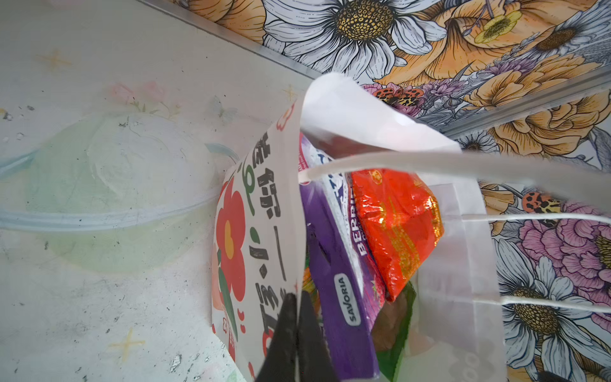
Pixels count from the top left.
depth reading for pixel (276, 71):
42 cm.
pixel (510, 85) minus pixel (52, 158) depth:
31 cm.
pixel (186, 350) distance from viewpoint:
27 cm.
excess range of pixel (452, 95) relative to pixel (152, 216):
32 cm.
pixel (362, 190) observed depth:
15 cm.
distance between pixel (510, 85) and pixel (452, 95):
13 cm.
